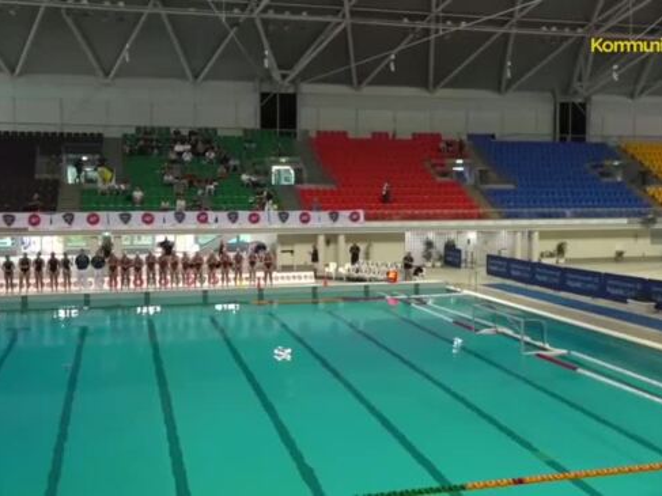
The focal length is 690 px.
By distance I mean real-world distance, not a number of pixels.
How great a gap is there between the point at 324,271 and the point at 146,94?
37.0 ft

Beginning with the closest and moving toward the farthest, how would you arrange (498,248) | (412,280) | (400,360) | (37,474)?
(37,474) < (400,360) < (412,280) < (498,248)

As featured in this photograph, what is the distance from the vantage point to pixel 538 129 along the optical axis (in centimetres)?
3252

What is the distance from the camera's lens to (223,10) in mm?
21830

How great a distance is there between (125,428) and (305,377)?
319cm

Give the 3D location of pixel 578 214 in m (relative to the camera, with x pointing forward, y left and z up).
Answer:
(25.66, -9.03, 1.24)

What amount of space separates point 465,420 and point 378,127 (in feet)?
76.3

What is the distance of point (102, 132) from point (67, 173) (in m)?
3.19

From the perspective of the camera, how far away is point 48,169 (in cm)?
2475

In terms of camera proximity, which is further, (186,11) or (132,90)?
(132,90)

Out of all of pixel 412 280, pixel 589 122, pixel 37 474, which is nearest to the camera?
pixel 37 474

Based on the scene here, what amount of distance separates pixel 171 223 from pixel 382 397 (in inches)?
537

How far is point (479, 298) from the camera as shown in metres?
18.3

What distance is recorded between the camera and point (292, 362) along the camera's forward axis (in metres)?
11.6

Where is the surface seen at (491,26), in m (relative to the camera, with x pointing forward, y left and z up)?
(26.14, -5.98, 8.28)

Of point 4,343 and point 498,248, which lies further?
point 498,248

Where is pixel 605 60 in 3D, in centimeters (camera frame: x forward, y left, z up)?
(3031, -1182, 808)

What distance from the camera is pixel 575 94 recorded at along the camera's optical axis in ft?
105

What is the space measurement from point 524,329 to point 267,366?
17.3ft

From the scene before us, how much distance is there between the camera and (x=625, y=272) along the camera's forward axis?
22.7m

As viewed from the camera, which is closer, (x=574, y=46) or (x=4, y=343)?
(x=4, y=343)

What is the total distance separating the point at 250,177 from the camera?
2586cm

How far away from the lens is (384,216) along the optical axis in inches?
936
